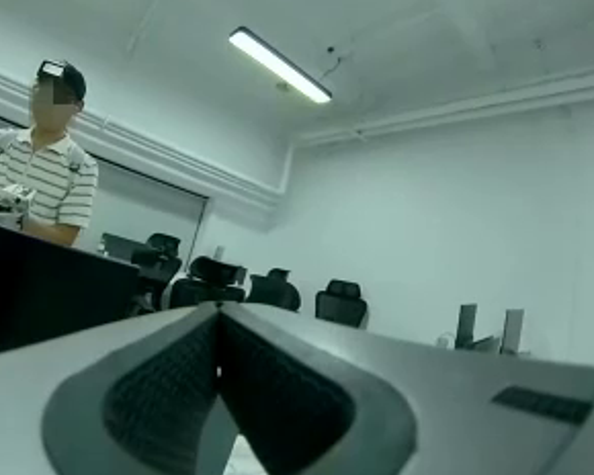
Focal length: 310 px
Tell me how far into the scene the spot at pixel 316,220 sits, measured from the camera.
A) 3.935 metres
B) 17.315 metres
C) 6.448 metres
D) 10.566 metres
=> A
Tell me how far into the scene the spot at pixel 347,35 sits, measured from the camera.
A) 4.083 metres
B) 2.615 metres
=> B
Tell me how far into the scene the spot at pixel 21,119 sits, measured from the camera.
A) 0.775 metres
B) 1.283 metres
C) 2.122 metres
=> C
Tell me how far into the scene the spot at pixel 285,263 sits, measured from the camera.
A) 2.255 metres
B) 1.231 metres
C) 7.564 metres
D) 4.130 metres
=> D
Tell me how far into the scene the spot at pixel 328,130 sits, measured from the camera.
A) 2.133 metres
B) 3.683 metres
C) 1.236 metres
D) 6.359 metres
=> B
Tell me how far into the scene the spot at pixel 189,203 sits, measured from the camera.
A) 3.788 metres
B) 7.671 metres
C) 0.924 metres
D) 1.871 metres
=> A
